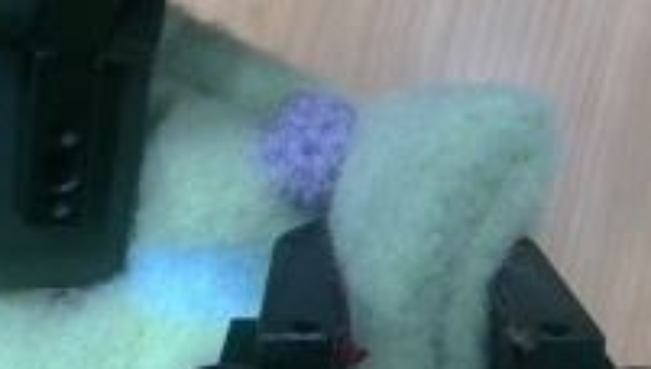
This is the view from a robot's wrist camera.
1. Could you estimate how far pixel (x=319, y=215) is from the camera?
approx. 9.9 centimetres
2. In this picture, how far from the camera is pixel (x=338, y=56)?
approx. 31.7 centimetres
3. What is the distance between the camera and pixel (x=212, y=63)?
approx. 13.4 centimetres
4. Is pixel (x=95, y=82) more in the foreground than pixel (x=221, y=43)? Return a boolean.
true
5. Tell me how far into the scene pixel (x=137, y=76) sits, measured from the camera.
approx. 9.9 centimetres
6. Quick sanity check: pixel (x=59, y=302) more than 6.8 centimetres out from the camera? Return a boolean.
true
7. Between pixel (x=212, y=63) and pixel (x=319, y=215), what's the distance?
approx. 4.9 centimetres
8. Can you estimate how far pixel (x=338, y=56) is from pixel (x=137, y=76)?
approx. 22.5 centimetres
